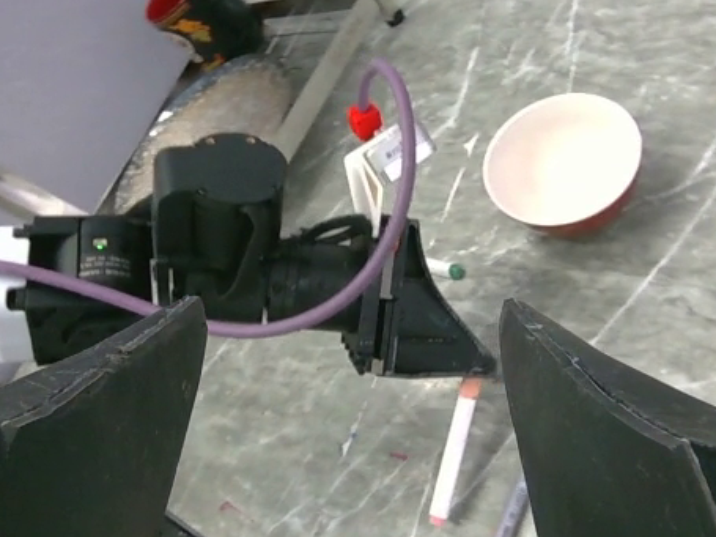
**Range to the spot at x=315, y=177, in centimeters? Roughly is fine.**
67 centimeters

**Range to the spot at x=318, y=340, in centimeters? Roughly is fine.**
57 centimeters

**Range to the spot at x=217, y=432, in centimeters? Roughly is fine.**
59 centimeters

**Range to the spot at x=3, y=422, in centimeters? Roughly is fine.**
8 centimeters

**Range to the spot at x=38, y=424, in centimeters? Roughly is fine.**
8 centimeters

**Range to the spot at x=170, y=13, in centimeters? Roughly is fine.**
72 centimeters

